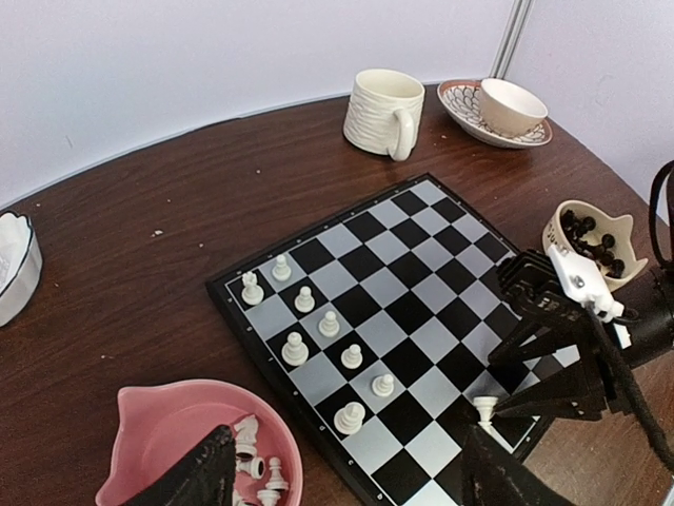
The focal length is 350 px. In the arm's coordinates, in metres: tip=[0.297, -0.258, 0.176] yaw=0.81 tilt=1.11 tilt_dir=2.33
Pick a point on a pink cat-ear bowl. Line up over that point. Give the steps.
Pink cat-ear bowl: at (164, 419)
Where the gripper would land: (324, 481)
Offset right in the picture: about -0.120 m
Offset up in the picture: about 0.031 m
Picture right, in the arm's axes = (cos(yaw), sin(yaw)) = (cos(0.81), sin(0.81)) = (0.689, 0.724)
Picture up, in the arm's axes = (-sin(yaw), cos(yaw)) = (-0.724, 0.689)
Move = offset right * picture right + offset up * picture up = -0.120 * (0.689, 0.724) + 0.031 * (-0.724, 0.689) = (-0.105, -0.066) m
Target = tip + move = (0.297, -0.258) + (-0.105, -0.066) = (0.192, -0.324) m
Distance to move = sqrt((-0.105)^2 + (-0.066)^2) = 0.124 m
Lined up before the move (within 0.02 m)? 0.124 >= 0.02, so no
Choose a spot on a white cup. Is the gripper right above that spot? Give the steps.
White cup: at (382, 120)
Where the gripper would land: (324, 481)
Offset right in the picture: about 0.049 m
Offset up in the picture: about 0.369 m
Picture right, in the arm's axes = (cos(yaw), sin(yaw)) = (cos(0.81), sin(0.81)) = (0.689, 0.724)
Picture up, in the arm's axes = (-sin(yaw), cos(yaw)) = (-0.724, 0.689)
Move = offset right * picture right + offset up * picture up = 0.049 * (0.689, 0.724) + 0.369 * (-0.724, 0.689) = (-0.233, 0.290) m
Target = tip + move = (0.297, -0.258) + (-0.233, 0.290) = (0.064, 0.032) m
Distance to move = sqrt((-0.233)^2 + 0.290^2) = 0.372 m
Lined up (within 0.02 m)? 0.372 >= 0.02, so no
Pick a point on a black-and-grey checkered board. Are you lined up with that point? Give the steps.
Black-and-grey checkered board: at (403, 264)
Where the gripper would land: (324, 481)
Offset right in the picture: about 0.065 m
Offset up in the picture: about 0.186 m
Picture right, in the arm's axes = (cos(yaw), sin(yaw)) = (cos(0.81), sin(0.81)) = (0.689, 0.724)
Picture up, in the arm's axes = (-sin(yaw), cos(yaw)) = (-0.724, 0.689)
Move = offset right * picture right + offset up * picture up = 0.065 * (0.689, 0.724) + 0.186 * (-0.724, 0.689) = (-0.090, 0.175) m
Target = tip + move = (0.297, -0.258) + (-0.090, 0.175) = (0.207, -0.083) m
Distance to move = sqrt((-0.090)^2 + 0.175^2) = 0.197 m
Lined up (within 0.02 m)? 0.197 >= 0.02, so no
